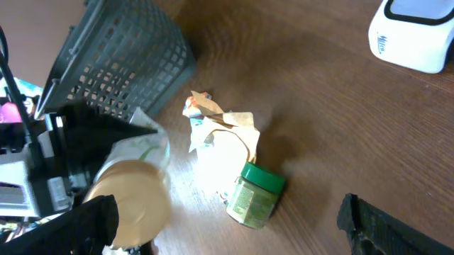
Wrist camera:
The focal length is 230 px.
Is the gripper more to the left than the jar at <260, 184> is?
Yes.
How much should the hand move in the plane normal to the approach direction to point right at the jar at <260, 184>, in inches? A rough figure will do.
Right: 2 inches, down: 6 inches.
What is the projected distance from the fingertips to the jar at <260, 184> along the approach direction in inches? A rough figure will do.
8 inches.
